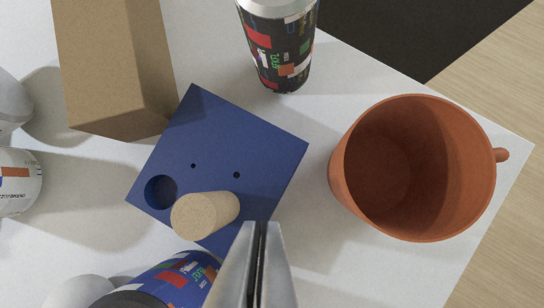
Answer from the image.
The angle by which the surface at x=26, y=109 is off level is 90°.
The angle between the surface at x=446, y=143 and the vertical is 2°.
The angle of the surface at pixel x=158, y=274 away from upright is 0°.
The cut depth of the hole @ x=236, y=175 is 0.8 centimetres.
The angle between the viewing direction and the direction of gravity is 8°.
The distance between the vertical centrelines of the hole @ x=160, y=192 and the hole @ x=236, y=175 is 6.6 centimetres.
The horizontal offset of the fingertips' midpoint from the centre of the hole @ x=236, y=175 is 4.2 centimetres.
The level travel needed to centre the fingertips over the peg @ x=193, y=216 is 4.4 centimetres.
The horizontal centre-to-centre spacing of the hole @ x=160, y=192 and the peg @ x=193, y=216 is 5.5 centimetres.
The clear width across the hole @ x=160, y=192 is 3.0 centimetres.
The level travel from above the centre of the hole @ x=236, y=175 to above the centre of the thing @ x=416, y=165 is 11.9 centimetres.
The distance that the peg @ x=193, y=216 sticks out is 6.8 centimetres.
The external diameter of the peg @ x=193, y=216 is 2.7 centimetres.
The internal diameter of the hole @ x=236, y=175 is 0.6 centimetres.
